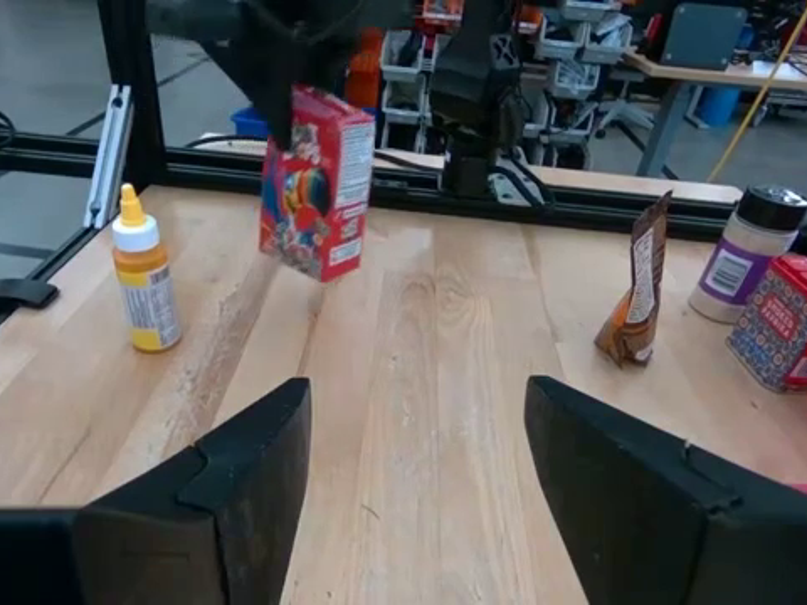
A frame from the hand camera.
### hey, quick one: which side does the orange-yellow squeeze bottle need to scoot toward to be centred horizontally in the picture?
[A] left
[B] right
B

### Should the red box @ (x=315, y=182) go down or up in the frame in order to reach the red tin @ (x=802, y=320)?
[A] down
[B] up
A

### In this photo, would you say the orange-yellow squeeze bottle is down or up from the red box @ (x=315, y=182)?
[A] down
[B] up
A

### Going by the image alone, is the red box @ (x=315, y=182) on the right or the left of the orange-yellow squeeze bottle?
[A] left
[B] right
B

